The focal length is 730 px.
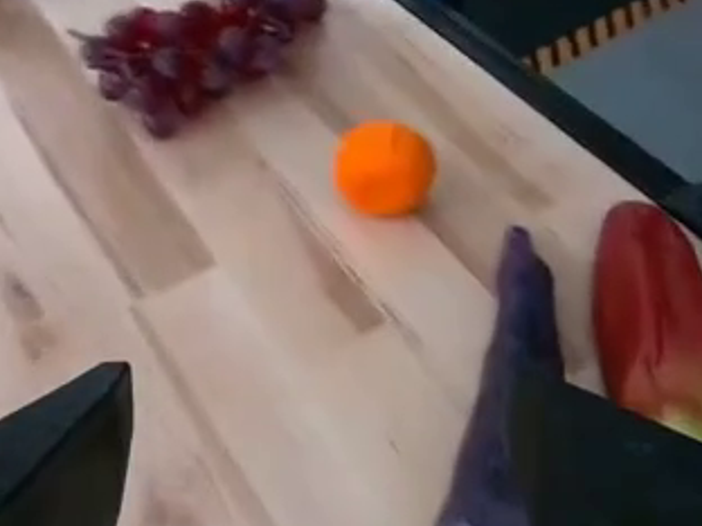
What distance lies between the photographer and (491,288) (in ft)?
1.017

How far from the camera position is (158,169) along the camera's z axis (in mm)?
348

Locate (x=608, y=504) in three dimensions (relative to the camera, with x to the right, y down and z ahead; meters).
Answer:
(0.028, 0.027, 0.084)

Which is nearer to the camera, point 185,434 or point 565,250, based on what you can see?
point 185,434

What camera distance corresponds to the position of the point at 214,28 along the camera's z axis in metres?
0.360

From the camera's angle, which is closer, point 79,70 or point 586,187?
point 586,187

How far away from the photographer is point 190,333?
0.291 meters

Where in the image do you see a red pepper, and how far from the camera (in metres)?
(667, 322), 0.266 metres

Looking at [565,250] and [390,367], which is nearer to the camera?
[390,367]

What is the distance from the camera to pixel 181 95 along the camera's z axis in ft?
1.159

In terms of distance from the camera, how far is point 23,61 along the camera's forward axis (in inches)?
15.81

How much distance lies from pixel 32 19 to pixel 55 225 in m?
0.177

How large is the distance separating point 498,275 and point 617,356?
0.188 ft

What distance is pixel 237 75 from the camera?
37.5cm

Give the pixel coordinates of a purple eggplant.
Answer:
(498, 459)

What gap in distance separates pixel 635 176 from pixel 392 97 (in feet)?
0.402

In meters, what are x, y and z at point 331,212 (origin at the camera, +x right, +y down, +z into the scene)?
(-0.010, -0.023, 0.334)

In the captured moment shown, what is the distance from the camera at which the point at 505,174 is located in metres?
0.352

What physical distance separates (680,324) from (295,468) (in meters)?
0.143
